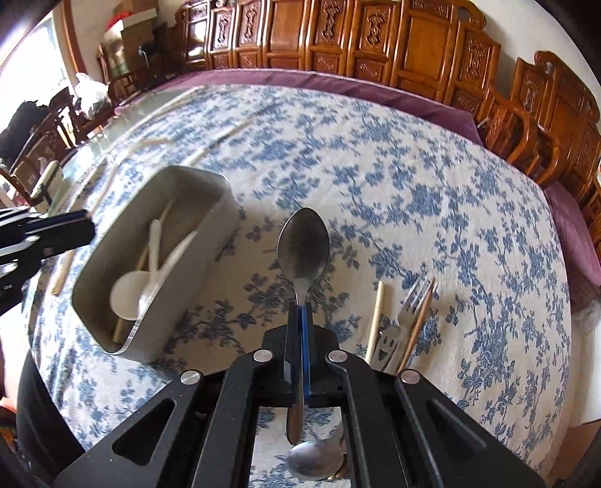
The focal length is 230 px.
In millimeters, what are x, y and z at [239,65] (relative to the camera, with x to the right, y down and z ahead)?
(-363, -1137, 1017)

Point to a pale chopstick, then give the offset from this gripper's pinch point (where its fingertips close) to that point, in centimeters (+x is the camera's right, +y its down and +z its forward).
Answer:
(376, 315), offset (6.9, 2.0, 6.7)

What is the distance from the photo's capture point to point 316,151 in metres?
0.326

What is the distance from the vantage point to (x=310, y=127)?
1.196ft

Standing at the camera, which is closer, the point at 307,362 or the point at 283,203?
the point at 307,362

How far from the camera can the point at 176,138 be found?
1.235 ft

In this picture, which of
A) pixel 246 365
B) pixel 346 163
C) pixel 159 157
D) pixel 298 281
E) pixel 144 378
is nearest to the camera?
pixel 246 365

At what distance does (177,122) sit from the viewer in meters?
0.420

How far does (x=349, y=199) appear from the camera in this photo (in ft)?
0.897

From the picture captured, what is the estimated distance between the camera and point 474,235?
0.244 m

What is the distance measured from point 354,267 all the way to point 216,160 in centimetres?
26.0

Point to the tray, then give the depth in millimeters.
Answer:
(210,180), 237 millimeters

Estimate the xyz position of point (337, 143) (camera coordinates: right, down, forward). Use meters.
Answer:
(0.060, -0.174, 0.336)

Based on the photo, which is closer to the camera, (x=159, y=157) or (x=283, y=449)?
(x=283, y=449)

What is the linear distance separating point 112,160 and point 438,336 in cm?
66.3

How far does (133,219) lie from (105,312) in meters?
0.119

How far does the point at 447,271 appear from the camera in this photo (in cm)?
22.0

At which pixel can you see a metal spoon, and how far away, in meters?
[303, 244], 0.126 meters

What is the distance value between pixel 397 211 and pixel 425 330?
14.6cm

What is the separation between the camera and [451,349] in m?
0.177

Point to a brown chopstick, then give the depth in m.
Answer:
[420, 319], 0.185 m
